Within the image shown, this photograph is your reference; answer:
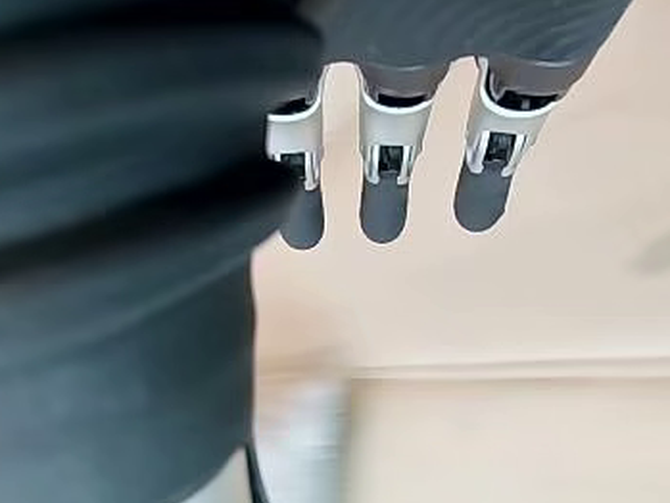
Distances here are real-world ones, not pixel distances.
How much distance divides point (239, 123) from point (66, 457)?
0.045 meters

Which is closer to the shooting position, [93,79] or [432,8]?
[93,79]

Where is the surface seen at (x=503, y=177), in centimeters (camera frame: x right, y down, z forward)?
(4.6, -2.0, 15.8)

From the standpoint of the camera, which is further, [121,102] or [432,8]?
[432,8]

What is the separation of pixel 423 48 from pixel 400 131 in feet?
0.220

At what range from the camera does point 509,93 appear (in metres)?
0.131

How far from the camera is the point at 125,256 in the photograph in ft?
0.195

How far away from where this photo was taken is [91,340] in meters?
0.063

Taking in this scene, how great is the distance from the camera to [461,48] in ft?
0.298

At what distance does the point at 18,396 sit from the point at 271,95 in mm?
44

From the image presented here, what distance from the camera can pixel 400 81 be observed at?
0.133 meters

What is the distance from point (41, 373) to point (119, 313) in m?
0.011

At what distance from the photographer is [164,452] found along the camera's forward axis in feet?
0.240

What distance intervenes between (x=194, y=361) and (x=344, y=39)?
0.163 feet

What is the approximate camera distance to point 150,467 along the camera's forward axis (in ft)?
0.239

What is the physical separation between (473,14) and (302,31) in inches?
1.19

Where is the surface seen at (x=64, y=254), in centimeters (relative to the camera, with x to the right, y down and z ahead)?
(-2.7, 0.0, 5.7)

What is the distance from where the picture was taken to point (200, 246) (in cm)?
6.4

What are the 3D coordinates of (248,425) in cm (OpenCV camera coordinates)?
(-1.3, 2.6, 8.5)

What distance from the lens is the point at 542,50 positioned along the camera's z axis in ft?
0.312
